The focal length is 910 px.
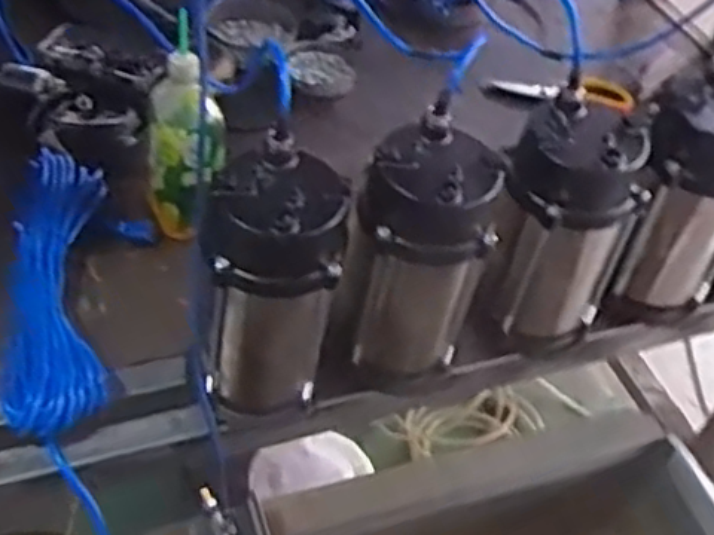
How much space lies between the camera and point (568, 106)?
849mm

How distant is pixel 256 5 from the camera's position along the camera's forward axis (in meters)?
1.26

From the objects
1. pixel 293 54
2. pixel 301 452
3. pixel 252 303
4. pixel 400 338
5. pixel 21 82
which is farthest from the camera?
pixel 301 452

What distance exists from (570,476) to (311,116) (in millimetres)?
594

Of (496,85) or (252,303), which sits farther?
(496,85)

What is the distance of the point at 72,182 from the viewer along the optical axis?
1007 mm

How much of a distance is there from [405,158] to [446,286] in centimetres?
13.1

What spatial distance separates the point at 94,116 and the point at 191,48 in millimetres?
250

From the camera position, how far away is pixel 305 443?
57.97 inches

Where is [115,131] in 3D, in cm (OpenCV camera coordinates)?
(-28.3, -15.9, 105.1)

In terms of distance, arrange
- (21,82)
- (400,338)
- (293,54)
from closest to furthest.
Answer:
(400,338) → (21,82) → (293,54)

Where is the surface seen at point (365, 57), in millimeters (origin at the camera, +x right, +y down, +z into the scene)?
(12, -310, 1341)

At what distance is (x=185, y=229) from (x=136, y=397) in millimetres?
214

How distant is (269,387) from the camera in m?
0.84

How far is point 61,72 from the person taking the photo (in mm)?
1187

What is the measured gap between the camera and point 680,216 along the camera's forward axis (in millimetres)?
938

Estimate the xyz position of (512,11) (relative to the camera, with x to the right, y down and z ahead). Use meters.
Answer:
(0.245, -0.405, 1.446)

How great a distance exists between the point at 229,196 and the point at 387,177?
14.1 centimetres

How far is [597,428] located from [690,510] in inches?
4.60

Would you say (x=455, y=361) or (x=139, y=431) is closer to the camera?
(x=139, y=431)

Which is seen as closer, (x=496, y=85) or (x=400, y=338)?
(x=400, y=338)

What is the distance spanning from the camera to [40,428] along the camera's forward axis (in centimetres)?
81.1

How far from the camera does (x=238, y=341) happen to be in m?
0.80
